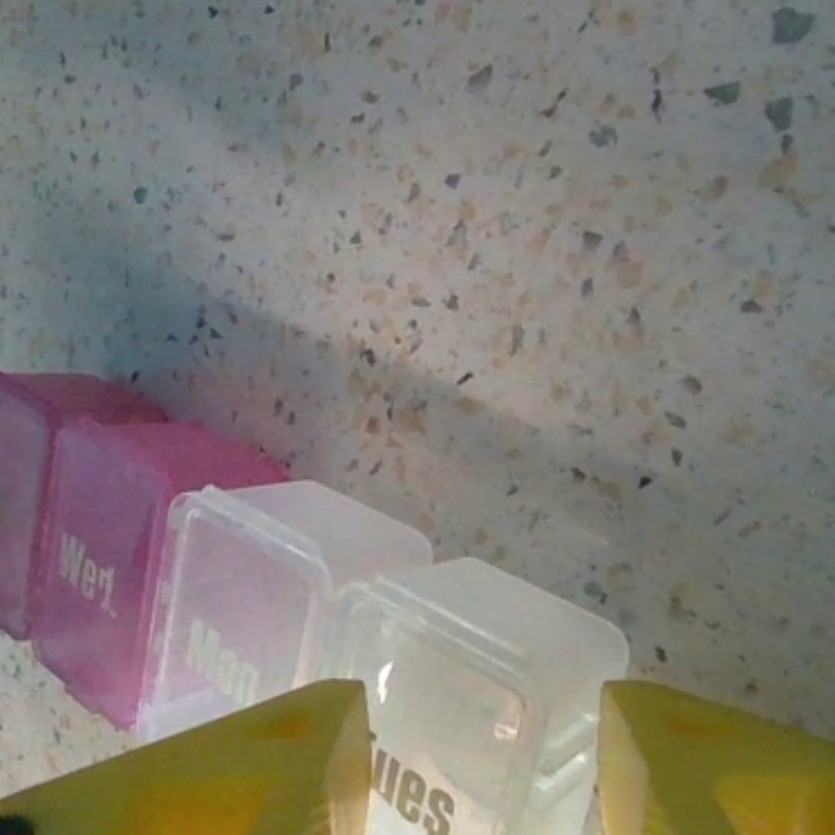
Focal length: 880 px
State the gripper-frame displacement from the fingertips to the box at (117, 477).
About 5.0 cm to the left, 0.9 cm up and 3.4 cm forward.

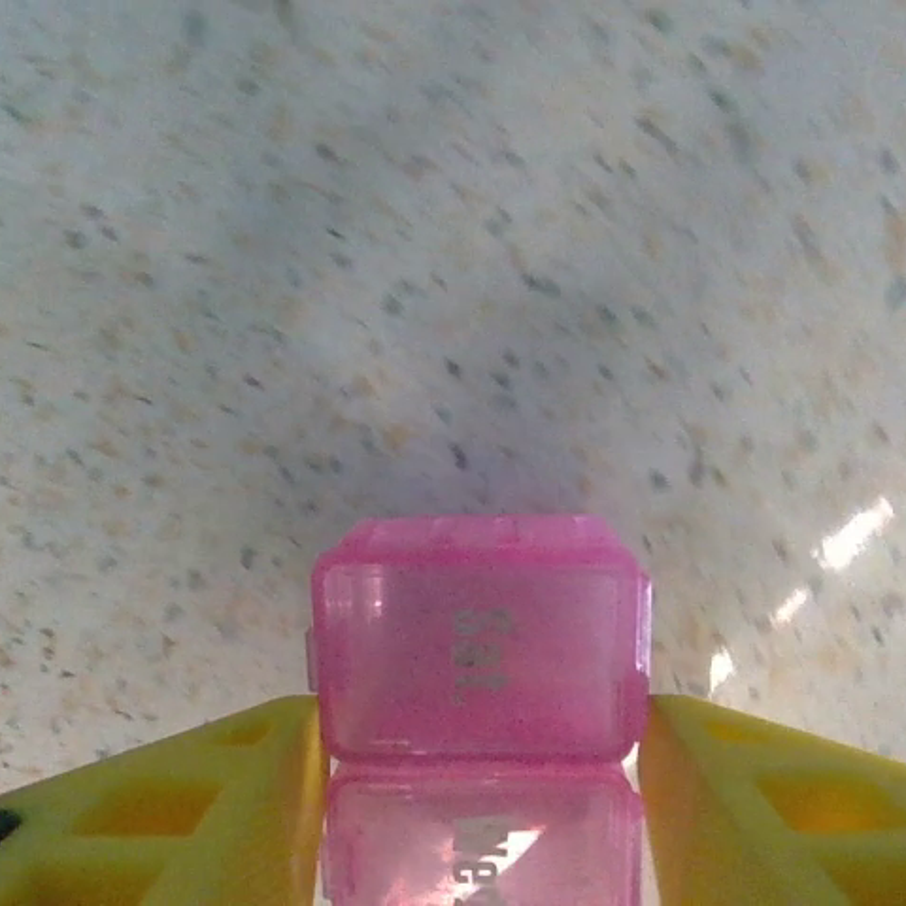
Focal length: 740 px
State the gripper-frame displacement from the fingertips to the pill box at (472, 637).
About 0.1 cm to the left, 2.1 cm up and 0.6 cm back.

